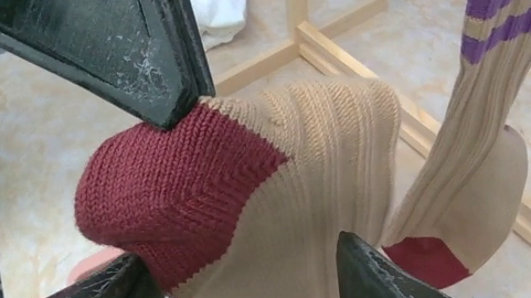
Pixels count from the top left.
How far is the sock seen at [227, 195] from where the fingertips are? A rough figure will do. 4 cm
